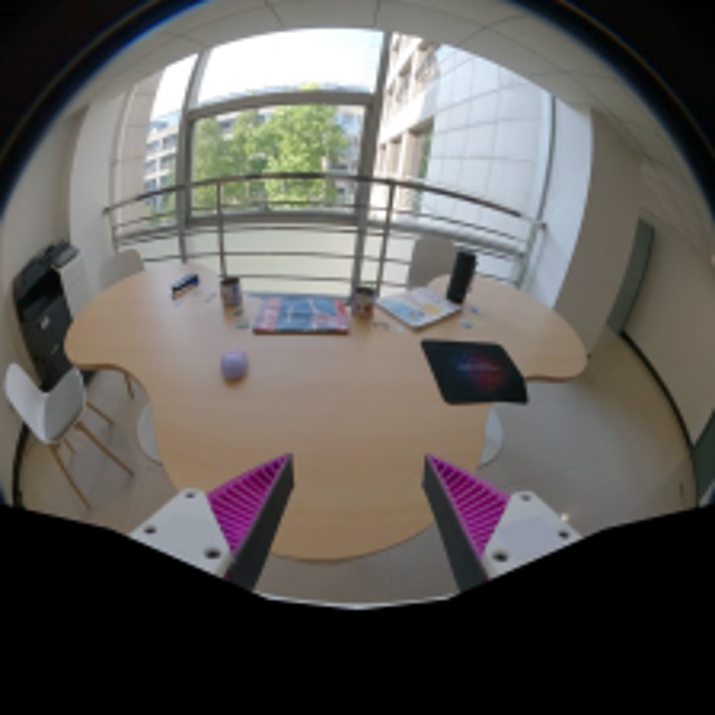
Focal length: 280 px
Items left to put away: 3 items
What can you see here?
Table, chairs, purple ball, dark mat, cups, window, printer
Is the camera more than 2.6m away from the spot at [400, 122]? Answer yes or no.
no
Would the black mouse mat at [474, 371] be more than 0.4m from the camera in this shot? Answer yes or no.
yes
Taking the spot at [145, 244] as the reference, how far behind it is the spot at [483, 145] in depth? Tell me briefly.
Just about 0.38m.
does the round wooden table at [336, 410] exceed 0.8m in distance from the camera
Answer yes or no.
no
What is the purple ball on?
The wooden table
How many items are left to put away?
3 items
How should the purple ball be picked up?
Center the jaws around its sides and close gently so it doesn't roll away.
